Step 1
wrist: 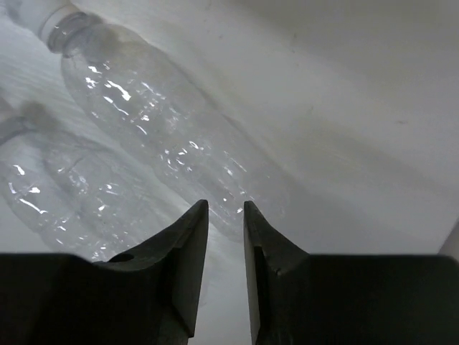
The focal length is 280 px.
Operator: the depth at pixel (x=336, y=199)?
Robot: 26.3 cm.
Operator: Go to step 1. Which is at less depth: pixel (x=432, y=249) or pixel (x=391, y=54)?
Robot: Pixel (x=391, y=54).
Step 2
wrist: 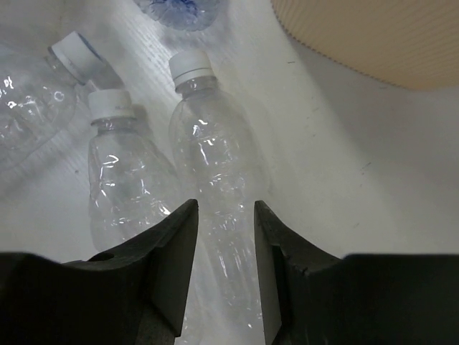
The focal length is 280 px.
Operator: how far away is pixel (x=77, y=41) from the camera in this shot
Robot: 20.6 cm.
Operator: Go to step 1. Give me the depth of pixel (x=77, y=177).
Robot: 23.1 cm.
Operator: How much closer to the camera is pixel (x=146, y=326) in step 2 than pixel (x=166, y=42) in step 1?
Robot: 14.1 cm.
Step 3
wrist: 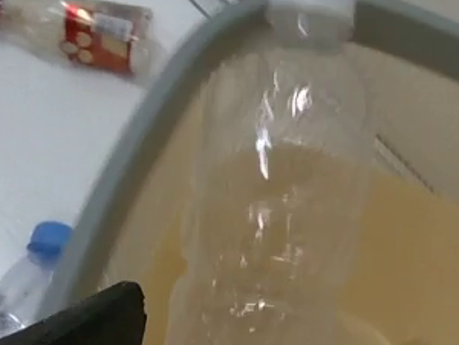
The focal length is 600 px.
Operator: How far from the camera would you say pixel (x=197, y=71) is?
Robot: 22.3 cm.
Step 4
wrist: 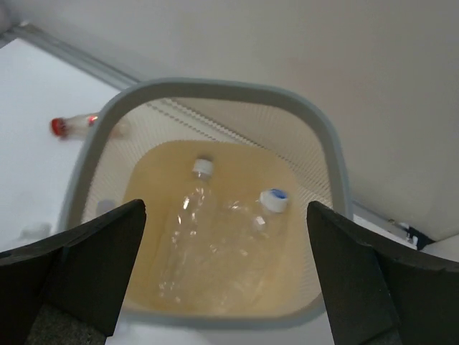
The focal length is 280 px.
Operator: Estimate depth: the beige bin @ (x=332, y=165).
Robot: 29.4 cm.
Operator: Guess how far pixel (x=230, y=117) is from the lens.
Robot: 35.1 cm.
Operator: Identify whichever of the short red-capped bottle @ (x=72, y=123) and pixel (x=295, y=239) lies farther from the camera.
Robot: The short red-capped bottle @ (x=72, y=123).
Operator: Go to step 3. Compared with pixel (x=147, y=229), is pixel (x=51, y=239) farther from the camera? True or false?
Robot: True.
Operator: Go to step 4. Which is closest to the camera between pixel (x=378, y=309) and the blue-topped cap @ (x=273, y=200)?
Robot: Pixel (x=378, y=309).
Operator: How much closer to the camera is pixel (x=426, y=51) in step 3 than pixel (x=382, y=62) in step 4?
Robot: 11.5 cm.
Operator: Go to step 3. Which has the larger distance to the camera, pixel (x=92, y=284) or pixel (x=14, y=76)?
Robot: Pixel (x=14, y=76).
